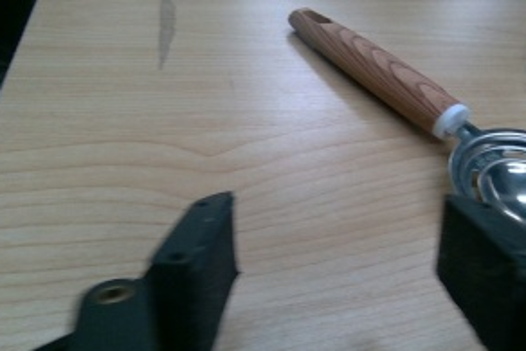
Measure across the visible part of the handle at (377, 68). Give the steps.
True span ≈ 1.9 cm
Edges: (365, 86), (388, 54)
Apparent span = √((388 - 365)² + (86 - 54)²) = 39 px
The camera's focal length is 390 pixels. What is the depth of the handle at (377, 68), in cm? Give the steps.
Distance = focal length · true span / apparent span = 390 · 1.9 / 39 = 19.0 cm
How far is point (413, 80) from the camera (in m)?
0.180
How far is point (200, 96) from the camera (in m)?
0.188
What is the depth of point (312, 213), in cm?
15.1
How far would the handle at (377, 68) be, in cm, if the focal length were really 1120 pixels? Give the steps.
Distance = focal length · true span / apparent span = 1120 · 1.9 / 39 = 54.6 cm
